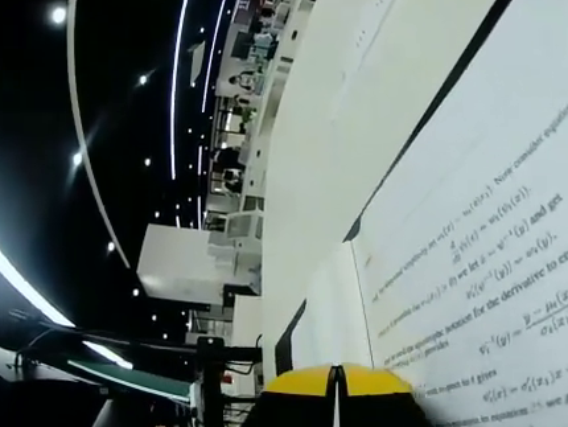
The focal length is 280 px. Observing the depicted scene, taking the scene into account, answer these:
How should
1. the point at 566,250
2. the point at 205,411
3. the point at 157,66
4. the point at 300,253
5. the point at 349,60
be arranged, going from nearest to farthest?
the point at 566,250 < the point at 349,60 < the point at 300,253 < the point at 205,411 < the point at 157,66

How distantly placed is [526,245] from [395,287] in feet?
0.19

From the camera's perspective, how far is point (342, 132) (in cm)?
21.3

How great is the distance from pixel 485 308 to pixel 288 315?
0.910 ft

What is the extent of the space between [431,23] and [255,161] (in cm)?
252.2

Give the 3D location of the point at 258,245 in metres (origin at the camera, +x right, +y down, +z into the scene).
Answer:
(-0.325, 0.390, 3.467)

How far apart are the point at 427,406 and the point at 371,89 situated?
0.18 meters

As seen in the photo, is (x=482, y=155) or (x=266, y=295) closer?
(x=482, y=155)

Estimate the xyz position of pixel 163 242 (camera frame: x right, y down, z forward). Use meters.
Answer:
(-2.104, 0.444, 4.489)

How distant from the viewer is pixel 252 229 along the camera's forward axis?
328.5cm

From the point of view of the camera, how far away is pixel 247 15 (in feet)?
12.66

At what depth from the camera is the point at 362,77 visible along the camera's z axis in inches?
7.30

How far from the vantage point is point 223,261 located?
409.3 cm

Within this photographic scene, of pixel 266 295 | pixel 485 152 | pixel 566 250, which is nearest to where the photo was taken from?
pixel 566 250

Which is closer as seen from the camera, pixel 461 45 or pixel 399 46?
pixel 461 45

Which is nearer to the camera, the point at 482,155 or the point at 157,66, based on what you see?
the point at 482,155

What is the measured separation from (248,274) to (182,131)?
3.28m

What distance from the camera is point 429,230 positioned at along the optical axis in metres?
0.08

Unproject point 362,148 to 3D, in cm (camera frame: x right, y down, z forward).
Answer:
(4.8, -4.2, 16.9)

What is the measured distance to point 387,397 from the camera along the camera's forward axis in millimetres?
71

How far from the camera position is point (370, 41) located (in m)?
0.18

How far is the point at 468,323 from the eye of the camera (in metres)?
0.06

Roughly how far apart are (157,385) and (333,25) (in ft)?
2.02
